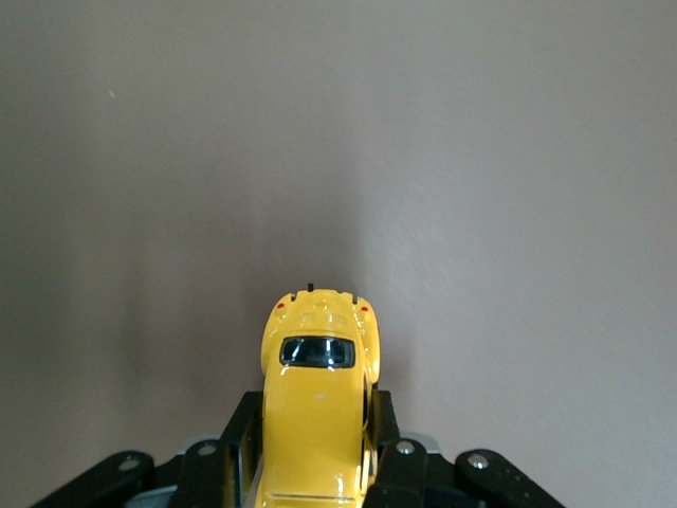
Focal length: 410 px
What's the range from the camera to the point at 89,61 (centimetres)? A rough figure will do. Format: JSON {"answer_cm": 19}
what depth is the point at 42,293 at
[centimetres] A rough figure will do. Format: JSON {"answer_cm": 19}
Checking: how far is the yellow beetle car near 317,398 from my camera right now (centimetres)? A rough figure will do. Format: JSON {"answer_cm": 14}
Distance, the yellow beetle car near 317,398 to the point at 42,293 (centimetres)? A rough figure will do. Format: JSON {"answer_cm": 14}
I'd like the distance from the camera to the point at 271,82. [centimetres] A rough figure will do. Format: JSON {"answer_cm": 19}
Need depth of the point at 232,396 from the camera. [centimetres] A rough figure will do. Format: JSON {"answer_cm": 19}
Depth to the point at 483,246, please. [centimetres] A rough figure will do. Format: JSON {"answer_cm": 19}
